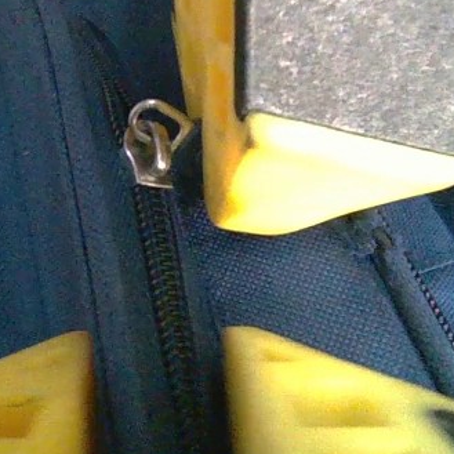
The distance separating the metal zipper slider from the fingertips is 3.7 cm.
